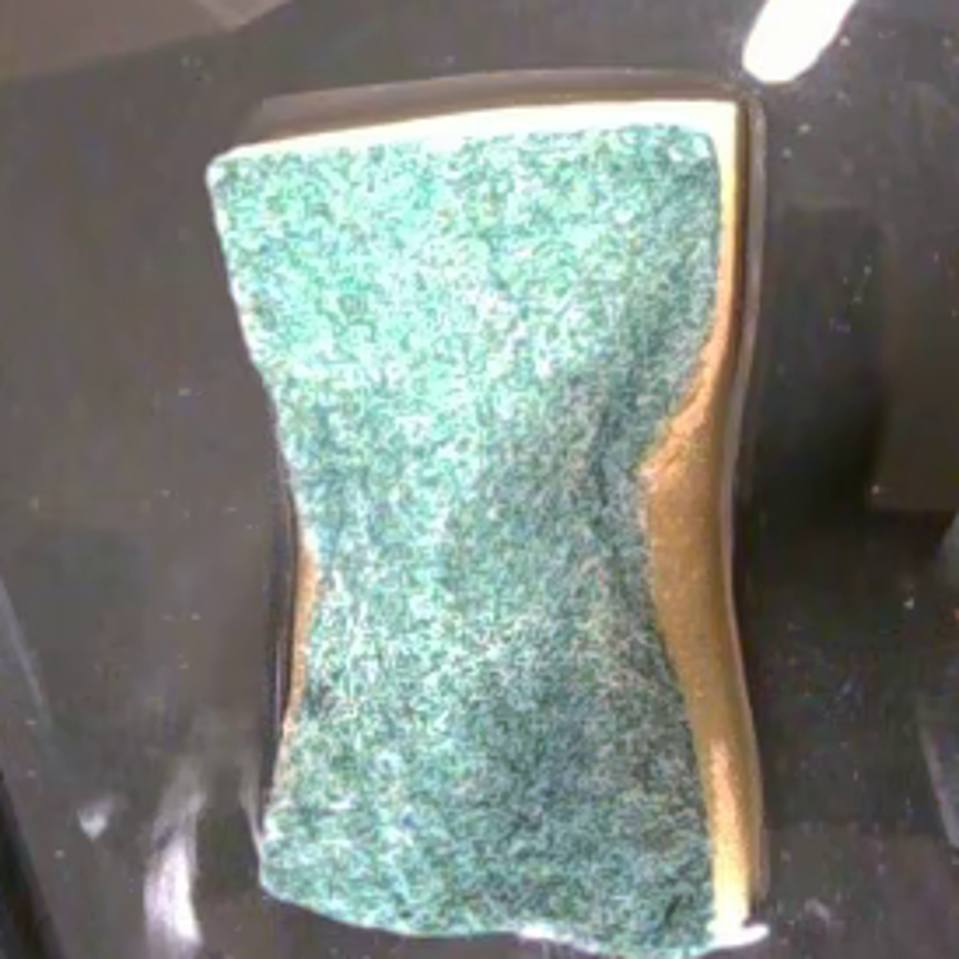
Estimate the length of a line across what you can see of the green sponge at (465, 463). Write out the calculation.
Actual size ≈ 8.6 cm
Endpoints: (465, 134), (465, 932)
Size in pixels = 932 − 134 = 798 px
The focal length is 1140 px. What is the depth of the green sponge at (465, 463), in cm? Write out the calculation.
Depth = focal length × actual size ÷ size in pixels = 1140 × 8.6 ÷ 798 = 12.3 cm
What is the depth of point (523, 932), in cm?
12.4
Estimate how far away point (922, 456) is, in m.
0.132
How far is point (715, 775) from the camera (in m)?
0.121
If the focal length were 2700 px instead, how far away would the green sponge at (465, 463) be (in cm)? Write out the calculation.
Depth = focal length × actual size ÷ size in pixels = 2700 × 8.6 ÷ 798 = 29.1 cm
